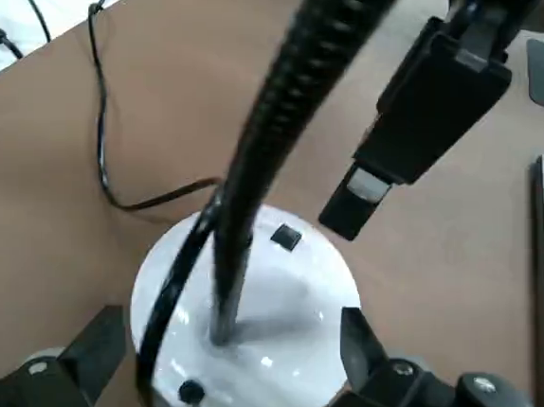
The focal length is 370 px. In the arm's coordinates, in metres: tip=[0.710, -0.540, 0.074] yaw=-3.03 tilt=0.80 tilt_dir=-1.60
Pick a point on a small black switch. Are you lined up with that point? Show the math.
Small black switch: at (285, 236)
Spot straight below the gripper: (235, 312)
Error right in the picture ≈ 0.037 m
Error up in the picture ≈ 0.077 m
Picture right, in the arm's axes = (cos(yaw), sin(yaw)) = (cos(-3.03), sin(-3.03)) = (-0.994, -0.111)
Picture up, in the arm's axes = (-sin(yaw), cos(yaw)) = (0.111, -0.994)
Move = error right × picture right + error up × picture up = 0.037 × (-0.994, -0.111) + 0.077 × (0.111, -0.994) = (-0.028, -0.081) m
Target = tip + move = (0.710, -0.540) + (-0.028, -0.081) = (0.682, -0.621) m
Distance to move = √((-0.028)² + (-0.081)²) = 0.086 m
Lined up (within 0.02 m)? 0.086 ≥ 0.02, so no
